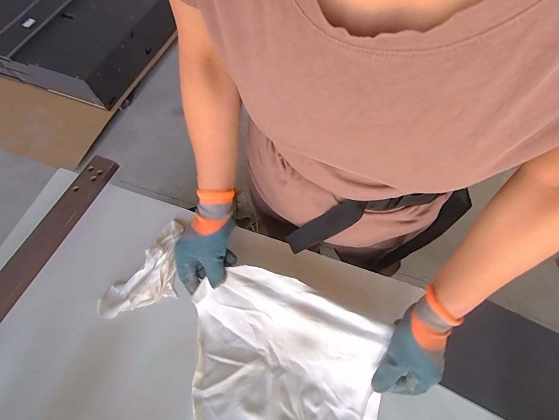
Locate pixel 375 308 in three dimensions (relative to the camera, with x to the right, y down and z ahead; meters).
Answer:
(0.163, 0.167, 0.489)

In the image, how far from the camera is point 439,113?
0.598ft

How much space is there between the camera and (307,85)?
206 millimetres

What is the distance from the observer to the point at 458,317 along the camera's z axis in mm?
344

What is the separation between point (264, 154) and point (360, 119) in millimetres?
215

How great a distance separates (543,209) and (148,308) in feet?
1.800

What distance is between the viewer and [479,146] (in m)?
0.188

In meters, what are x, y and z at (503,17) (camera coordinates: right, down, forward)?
(0.106, -0.091, 0.137)

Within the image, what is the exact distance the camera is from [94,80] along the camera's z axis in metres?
1.474

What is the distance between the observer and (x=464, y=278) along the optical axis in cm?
33.2

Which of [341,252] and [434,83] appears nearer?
[434,83]

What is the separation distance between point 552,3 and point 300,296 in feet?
1.302

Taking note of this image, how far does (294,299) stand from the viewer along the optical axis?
0.446 meters

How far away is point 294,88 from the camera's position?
8.32 inches

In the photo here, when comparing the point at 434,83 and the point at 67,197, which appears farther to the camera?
the point at 67,197

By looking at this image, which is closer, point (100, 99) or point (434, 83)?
point (434, 83)

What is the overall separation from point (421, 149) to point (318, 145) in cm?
7.9

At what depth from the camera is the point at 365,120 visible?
20.8 cm

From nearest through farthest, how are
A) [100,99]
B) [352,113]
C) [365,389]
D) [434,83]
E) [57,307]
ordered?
[434,83]
[352,113]
[365,389]
[57,307]
[100,99]

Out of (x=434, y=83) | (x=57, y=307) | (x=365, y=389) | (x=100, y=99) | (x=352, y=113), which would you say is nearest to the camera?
(x=434, y=83)

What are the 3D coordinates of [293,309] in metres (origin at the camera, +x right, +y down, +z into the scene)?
(0.021, 0.151, 0.439)

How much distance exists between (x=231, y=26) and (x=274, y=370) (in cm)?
45.5

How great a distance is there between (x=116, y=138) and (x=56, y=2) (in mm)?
1018
